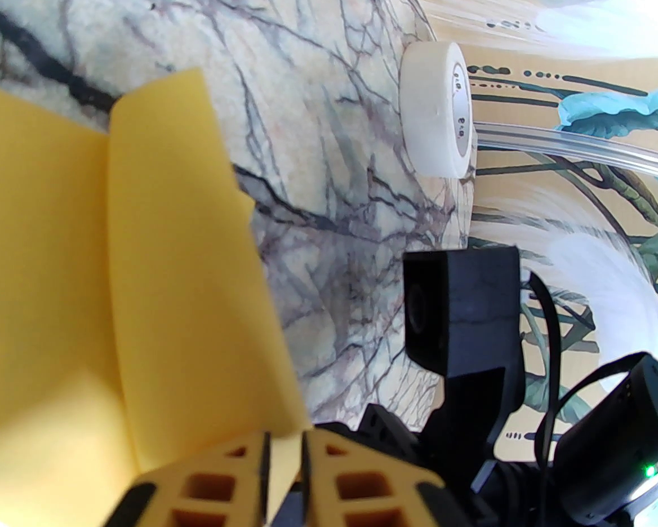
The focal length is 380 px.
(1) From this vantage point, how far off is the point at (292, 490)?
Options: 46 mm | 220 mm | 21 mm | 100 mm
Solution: 100 mm
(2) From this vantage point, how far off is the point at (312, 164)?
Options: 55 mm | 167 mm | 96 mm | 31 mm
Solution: 167 mm
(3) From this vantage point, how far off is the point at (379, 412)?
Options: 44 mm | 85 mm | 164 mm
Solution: 164 mm
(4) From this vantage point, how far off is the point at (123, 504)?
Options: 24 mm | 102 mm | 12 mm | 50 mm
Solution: 50 mm
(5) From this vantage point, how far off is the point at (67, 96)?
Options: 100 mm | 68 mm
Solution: 68 mm
